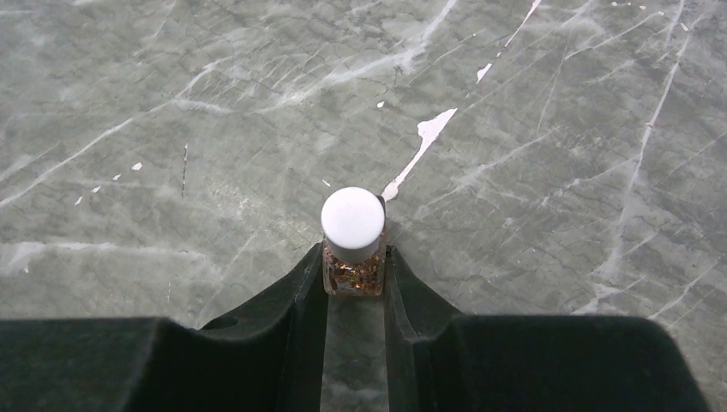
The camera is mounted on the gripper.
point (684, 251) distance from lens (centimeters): 15.2
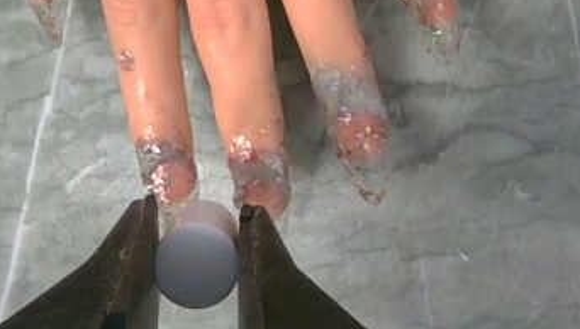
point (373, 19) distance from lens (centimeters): 17.5
